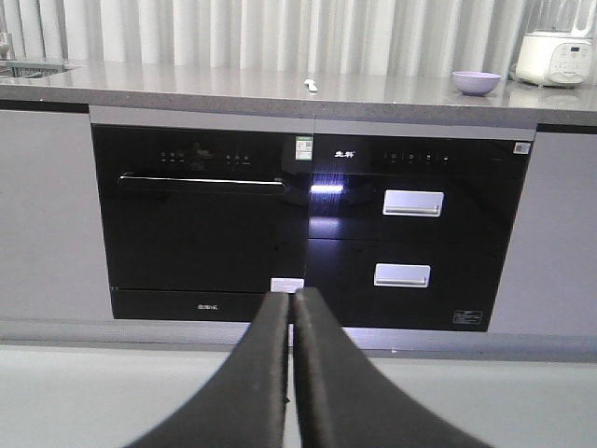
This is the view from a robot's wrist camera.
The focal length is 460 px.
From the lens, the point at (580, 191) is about 1.27 metres away.
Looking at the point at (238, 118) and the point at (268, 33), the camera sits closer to the point at (238, 118).
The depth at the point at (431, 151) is 1.23 metres.
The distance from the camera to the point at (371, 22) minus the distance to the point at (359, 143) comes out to 0.49 metres.
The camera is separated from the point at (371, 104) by 1.17 metres.
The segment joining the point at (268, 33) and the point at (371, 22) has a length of 0.38 metres.
